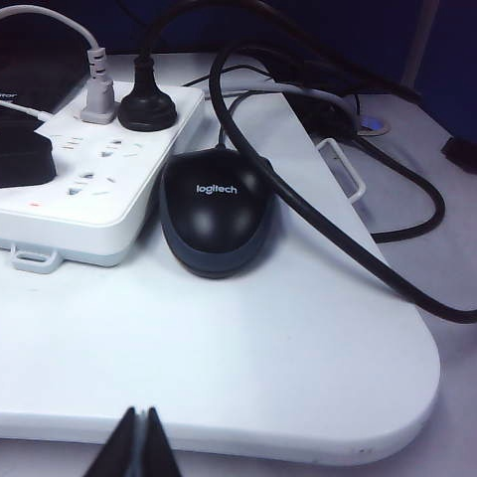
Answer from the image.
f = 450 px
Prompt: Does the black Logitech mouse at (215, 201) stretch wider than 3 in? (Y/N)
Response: N.

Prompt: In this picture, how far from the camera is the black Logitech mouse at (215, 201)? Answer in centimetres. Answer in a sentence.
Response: The camera is separated from the black Logitech mouse at (215, 201) by 21.9 cm.

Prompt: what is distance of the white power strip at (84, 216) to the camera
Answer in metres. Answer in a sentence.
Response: The distance between the lens and the white power strip at (84, 216) is 0.216 m.

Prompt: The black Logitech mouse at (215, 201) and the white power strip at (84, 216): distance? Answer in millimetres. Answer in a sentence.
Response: The 3D distance between the black Logitech mouse at (215, 201) and the white power strip at (84, 216) comes to 63 mm.

